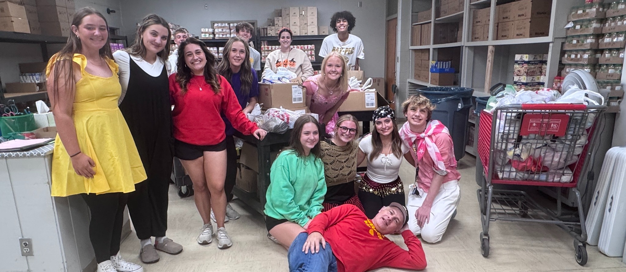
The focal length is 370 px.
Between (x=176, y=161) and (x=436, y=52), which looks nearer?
(x=176, y=161)

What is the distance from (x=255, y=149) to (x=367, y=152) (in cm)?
81

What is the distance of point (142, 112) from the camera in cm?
201

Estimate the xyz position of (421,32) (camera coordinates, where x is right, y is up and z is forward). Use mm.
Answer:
(1795, 1714, 6051)

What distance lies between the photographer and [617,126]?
2.43 meters

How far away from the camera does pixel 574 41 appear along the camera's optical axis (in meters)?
2.93

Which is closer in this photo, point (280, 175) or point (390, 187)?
point (280, 175)

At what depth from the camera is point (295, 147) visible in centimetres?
225

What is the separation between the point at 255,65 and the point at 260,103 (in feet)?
3.45

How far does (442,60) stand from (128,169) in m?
4.74

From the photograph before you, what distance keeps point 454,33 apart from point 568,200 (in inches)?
137

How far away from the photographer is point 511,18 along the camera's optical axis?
12.2 feet

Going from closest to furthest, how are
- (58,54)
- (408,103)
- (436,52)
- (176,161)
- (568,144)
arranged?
(58,54)
(568,144)
(408,103)
(176,161)
(436,52)

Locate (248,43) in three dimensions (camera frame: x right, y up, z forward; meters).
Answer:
(-0.53, 0.76, 3.00)

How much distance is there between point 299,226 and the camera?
7.14 ft

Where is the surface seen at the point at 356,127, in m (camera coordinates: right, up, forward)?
(0.29, 0.05, 2.43)

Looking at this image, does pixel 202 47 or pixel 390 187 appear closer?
pixel 202 47

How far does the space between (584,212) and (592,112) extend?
92 centimetres

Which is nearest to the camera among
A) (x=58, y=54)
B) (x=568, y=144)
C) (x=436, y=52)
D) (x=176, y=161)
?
(x=58, y=54)

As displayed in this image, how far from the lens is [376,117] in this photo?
2473 mm

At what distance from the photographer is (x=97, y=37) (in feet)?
5.58

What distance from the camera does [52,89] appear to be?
160cm

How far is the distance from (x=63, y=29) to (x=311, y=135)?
3.98 meters
